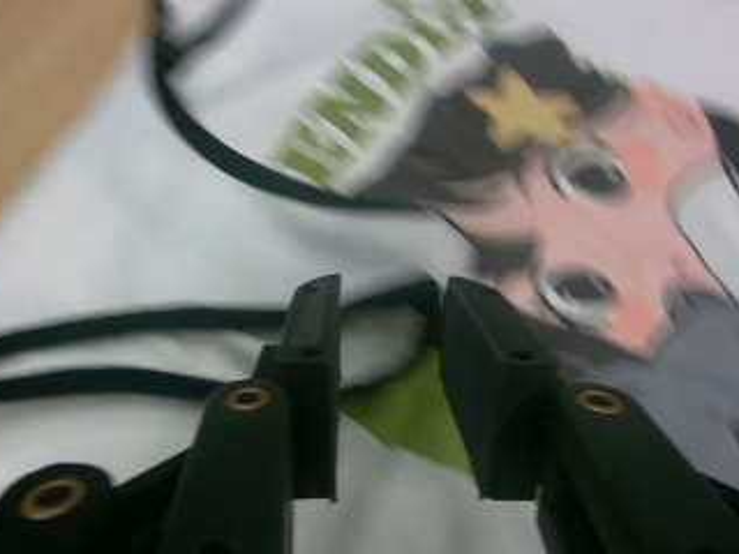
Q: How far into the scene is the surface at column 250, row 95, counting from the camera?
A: Looks like 7.5 in.
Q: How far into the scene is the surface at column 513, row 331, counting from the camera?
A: Looks like 3.2 in.
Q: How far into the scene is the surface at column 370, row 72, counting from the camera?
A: Looks like 7.6 in.
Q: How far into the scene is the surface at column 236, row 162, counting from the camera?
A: Looks like 7.0 in.
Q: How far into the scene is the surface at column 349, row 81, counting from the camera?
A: Looks like 7.5 in.
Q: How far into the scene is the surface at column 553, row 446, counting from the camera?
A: Looks like 2.7 in.
